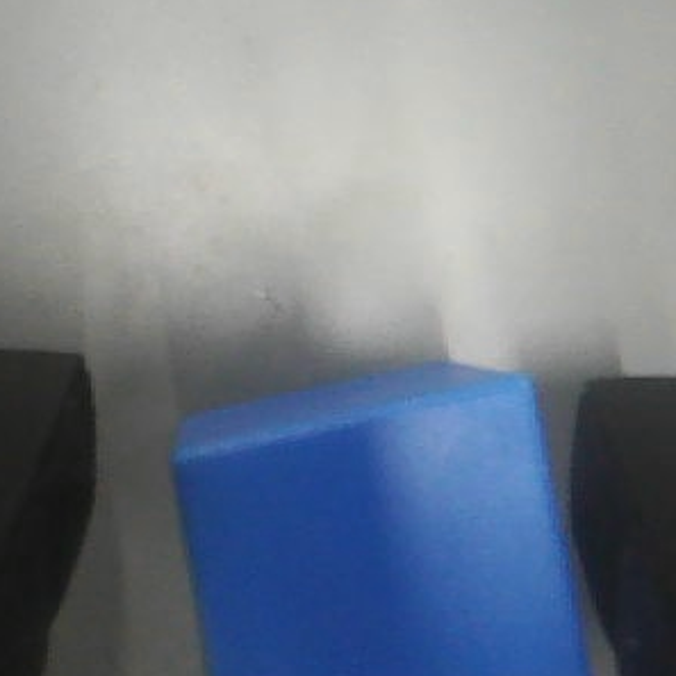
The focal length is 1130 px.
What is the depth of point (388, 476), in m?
0.107
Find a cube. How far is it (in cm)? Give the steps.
Location: (383, 570)
Endpoints: (199, 614), (567, 551)
Size in pixels = √((567 - 199)² + (614 - 551)²) = 373 px
True size ≈ 3.5 cm
Distance = focal length · true size / size in pixels = 1130 · 3.5 / 373 = 10.6 cm
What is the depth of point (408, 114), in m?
0.135
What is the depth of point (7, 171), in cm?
13.2
